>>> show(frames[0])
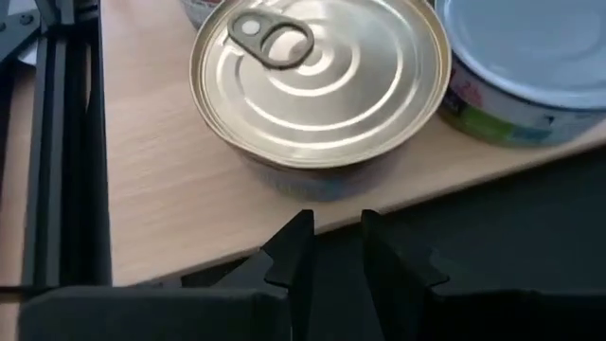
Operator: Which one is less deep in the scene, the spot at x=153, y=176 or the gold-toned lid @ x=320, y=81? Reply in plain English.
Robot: Closer: the gold-toned lid @ x=320, y=81
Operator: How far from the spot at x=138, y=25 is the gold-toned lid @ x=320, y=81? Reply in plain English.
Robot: About 0.148 meters, straight-line.
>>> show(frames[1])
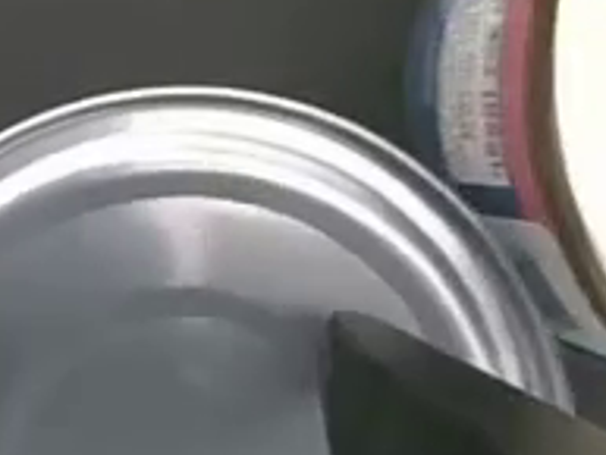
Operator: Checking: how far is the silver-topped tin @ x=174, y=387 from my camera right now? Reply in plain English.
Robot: It's 0.107 meters away.
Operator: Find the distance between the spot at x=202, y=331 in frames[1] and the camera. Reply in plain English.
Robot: Roughly 0.106 meters.
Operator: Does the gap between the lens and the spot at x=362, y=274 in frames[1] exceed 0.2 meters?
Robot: No.
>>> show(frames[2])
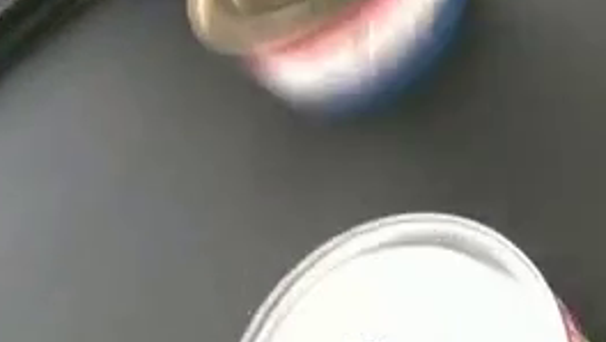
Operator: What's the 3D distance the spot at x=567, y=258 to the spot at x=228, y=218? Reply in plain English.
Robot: Looks like 0.124 meters.
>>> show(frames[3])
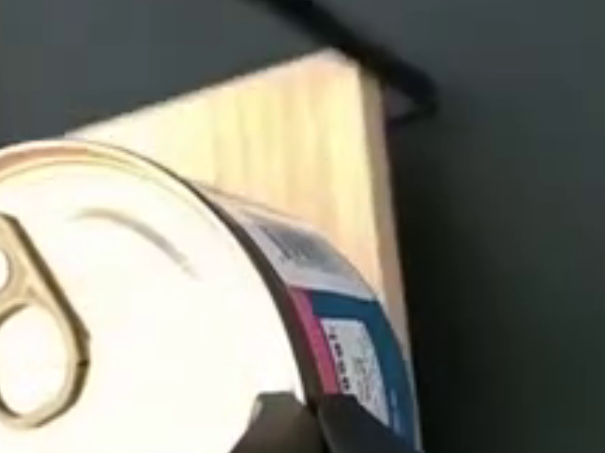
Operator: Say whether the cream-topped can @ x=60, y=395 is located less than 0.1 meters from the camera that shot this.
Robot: No.
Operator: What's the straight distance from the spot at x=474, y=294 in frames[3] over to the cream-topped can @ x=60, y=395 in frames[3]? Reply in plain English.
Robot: Looks like 0.141 meters.
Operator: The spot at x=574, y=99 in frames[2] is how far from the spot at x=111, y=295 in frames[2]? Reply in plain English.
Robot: It comes to 0.174 meters.
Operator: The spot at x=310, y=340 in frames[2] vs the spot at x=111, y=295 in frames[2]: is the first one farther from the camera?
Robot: No.
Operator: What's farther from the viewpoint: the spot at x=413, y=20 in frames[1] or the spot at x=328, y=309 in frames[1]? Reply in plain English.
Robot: The spot at x=413, y=20 in frames[1] is further.
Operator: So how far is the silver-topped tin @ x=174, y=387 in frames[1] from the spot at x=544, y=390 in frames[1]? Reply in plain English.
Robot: My estimate is 0.038 meters.
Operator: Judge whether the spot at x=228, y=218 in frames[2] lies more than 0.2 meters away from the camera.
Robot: Yes.
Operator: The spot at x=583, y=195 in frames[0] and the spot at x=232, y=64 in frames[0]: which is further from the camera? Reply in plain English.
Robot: The spot at x=583, y=195 in frames[0] is the more distant one.
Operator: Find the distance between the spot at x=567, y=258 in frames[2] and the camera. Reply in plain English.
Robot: Roughly 0.180 meters from the viewpoint.
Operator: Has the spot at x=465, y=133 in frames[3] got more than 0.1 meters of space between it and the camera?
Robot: Yes.
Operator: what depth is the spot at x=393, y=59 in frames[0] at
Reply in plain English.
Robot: The camera is 0.105 meters from the spot at x=393, y=59 in frames[0].
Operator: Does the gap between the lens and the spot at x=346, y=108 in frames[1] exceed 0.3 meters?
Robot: No.
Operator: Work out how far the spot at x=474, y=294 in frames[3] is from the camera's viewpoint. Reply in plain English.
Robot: Roughly 0.254 meters.
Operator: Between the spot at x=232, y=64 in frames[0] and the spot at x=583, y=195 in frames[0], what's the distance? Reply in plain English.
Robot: That's roughly 0.197 meters.
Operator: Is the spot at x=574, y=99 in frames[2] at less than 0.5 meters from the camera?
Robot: Yes.
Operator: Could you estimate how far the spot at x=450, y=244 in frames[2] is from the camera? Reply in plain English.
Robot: The depth is 0.161 meters.
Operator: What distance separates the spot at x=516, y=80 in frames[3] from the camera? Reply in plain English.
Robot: Roughly 0.256 meters from the viewpoint.
